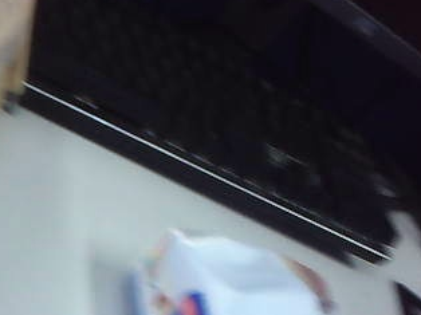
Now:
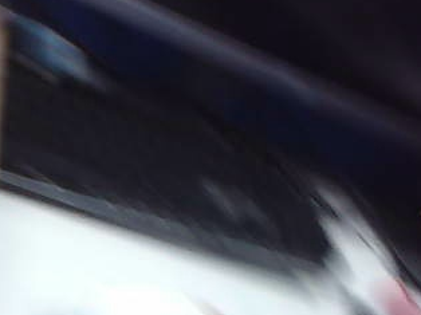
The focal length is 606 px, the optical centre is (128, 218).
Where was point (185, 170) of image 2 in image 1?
[232, 111]
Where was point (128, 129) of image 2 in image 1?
[172, 59]
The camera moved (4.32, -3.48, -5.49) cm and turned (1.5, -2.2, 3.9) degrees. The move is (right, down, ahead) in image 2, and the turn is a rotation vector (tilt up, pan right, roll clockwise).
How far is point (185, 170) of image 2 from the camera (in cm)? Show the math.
Same point in image 1: (232, 111)
Lens distortion: small
Without the rotation = (232, 111) rotated by (-1.5, 2.2, -3.9) degrees = (249, 119)
Shift in x = 249 - 185 = 64 px
Pixels from centre = 249 - 128 = 121 px
Depth = (focal length * move right - pixels from centre * move ahead) / shift = (606 * 4.32 - 121 * (-5.49)) / 64 = (2617.92 - (-664.29)) / 64 = 3282.21 / 64 = 51.3 cm
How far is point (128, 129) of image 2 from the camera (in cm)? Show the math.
Same point in image 1: (172, 59)
Lens distortion: small
Without the rotation = (172, 59) rotated by (-1.5, 2.2, -3.9) degrees = (185, 72)
Shift in x = 185 - 128 = 57 px
Pixels from centre = 185 - 128 = 57 px
Depth = (focal length * move right - pixels from centre * move ahead) / shift = (606 * 4.32 - 57 * (-5.49)) / 57 = (2617.92 - (-312.93)) / 57 = 2930.85 / 57 = 51.4 cm
